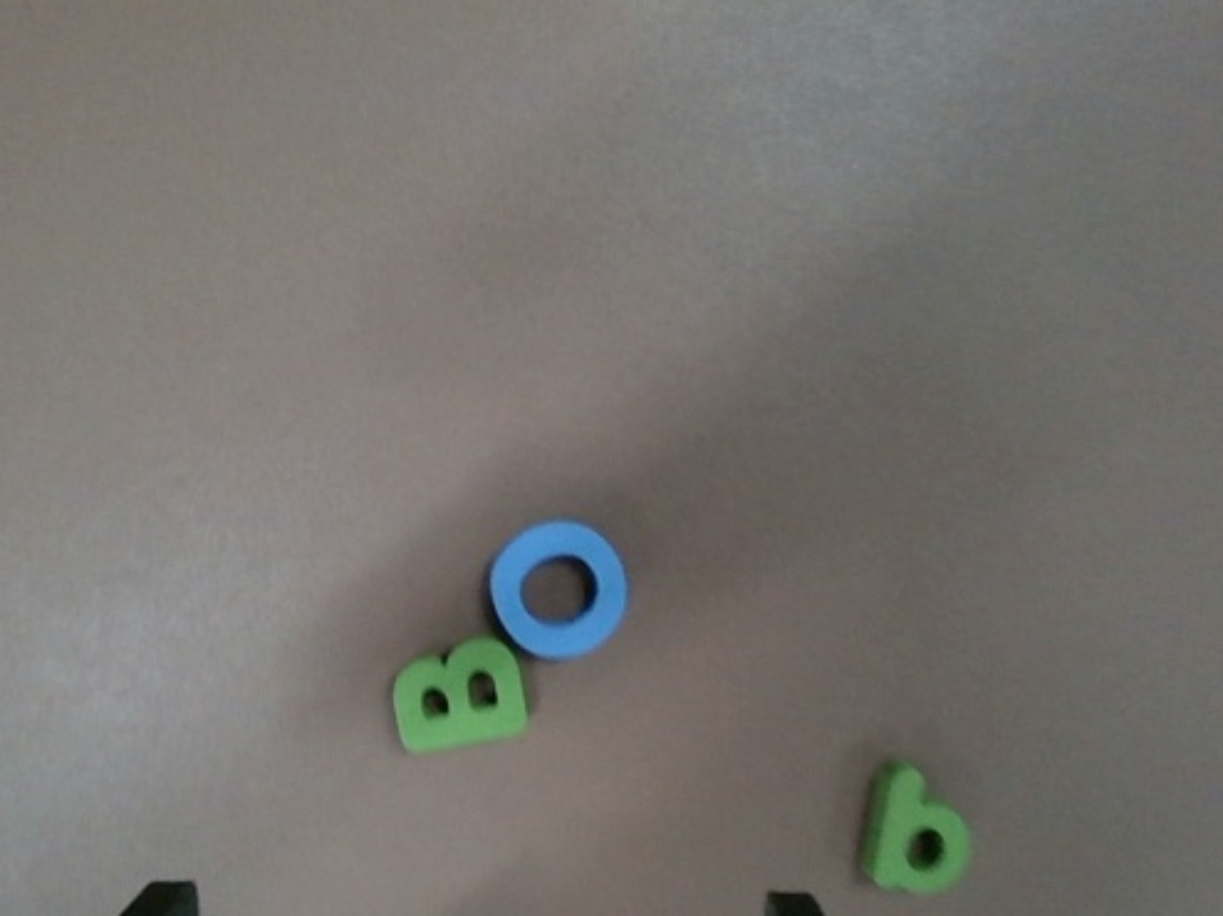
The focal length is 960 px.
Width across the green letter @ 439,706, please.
0.022 metres.
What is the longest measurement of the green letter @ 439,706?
0.031 metres.
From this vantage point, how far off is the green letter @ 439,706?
0.240 metres.
